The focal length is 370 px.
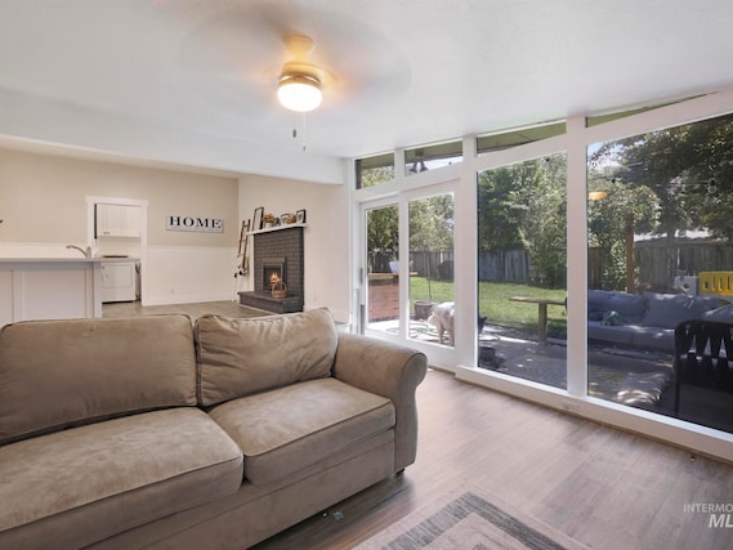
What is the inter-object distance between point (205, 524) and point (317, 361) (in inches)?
37.7

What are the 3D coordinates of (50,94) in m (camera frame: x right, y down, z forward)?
(-2.43, -1.39, 2.81)

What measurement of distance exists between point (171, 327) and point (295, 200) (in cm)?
456

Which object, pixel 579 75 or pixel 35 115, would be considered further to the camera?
pixel 35 115

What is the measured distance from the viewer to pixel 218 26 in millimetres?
1879

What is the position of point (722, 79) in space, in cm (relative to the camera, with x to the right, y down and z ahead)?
(204, -112, 212)

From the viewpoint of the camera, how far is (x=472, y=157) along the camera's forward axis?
3496mm

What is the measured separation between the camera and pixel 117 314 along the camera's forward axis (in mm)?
6113

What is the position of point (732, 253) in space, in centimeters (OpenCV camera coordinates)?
(222, -13, 225)

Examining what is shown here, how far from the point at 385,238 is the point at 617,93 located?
2.64 metres

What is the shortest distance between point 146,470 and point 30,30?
237 cm

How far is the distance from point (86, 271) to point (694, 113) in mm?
4845

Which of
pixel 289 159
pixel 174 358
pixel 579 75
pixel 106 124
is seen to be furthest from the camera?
pixel 289 159

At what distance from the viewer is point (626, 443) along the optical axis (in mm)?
2339

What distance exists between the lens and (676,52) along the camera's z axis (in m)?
1.90

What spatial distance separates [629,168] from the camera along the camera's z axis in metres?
2.65

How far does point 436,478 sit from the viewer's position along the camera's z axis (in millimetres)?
1950

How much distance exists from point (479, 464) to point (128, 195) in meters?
7.56

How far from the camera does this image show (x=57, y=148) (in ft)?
19.1

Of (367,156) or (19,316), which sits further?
(367,156)

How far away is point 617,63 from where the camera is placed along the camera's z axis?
2.06 metres

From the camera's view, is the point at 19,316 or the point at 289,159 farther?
the point at 289,159

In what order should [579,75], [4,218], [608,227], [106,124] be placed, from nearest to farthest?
1. [579,75]
2. [608,227]
3. [106,124]
4. [4,218]
